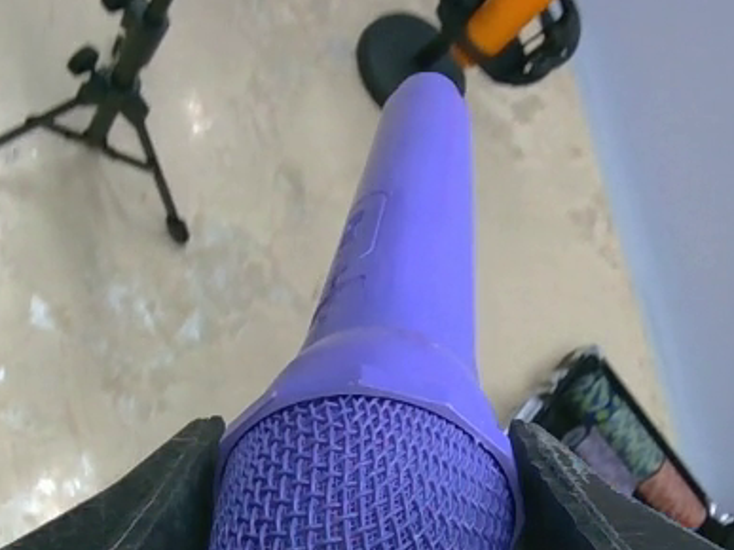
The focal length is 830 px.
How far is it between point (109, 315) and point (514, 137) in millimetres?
433

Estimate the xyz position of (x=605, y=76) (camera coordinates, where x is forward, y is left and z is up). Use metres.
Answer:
(0.881, -0.251, 0.207)

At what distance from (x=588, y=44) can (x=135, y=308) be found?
57.9 centimetres

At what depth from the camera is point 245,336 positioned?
61.0 centimetres

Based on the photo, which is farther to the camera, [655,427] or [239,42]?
[655,427]

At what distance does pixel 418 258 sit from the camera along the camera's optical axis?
0.539 feet

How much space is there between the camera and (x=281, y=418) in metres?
0.118

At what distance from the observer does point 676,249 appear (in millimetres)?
821

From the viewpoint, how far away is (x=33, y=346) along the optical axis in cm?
53.6

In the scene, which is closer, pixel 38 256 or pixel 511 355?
pixel 38 256

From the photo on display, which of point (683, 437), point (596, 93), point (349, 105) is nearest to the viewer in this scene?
point (349, 105)

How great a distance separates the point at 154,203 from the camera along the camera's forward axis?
0.607 metres

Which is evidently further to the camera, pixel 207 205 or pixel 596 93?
pixel 596 93

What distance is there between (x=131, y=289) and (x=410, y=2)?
0.397m

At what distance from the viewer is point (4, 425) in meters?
0.513

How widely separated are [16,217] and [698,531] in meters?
0.629

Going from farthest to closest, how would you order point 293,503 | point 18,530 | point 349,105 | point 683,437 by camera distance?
1. point 683,437
2. point 349,105
3. point 18,530
4. point 293,503

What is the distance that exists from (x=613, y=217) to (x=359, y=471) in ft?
2.575

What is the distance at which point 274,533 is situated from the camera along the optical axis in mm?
106

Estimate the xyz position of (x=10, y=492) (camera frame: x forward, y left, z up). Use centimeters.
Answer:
(50.2, 22.1, -13.5)

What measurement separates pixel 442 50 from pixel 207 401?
36.4 cm

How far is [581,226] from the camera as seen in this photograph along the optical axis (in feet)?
2.689

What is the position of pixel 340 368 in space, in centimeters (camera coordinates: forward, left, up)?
(12.4, 0.4, -1.4)
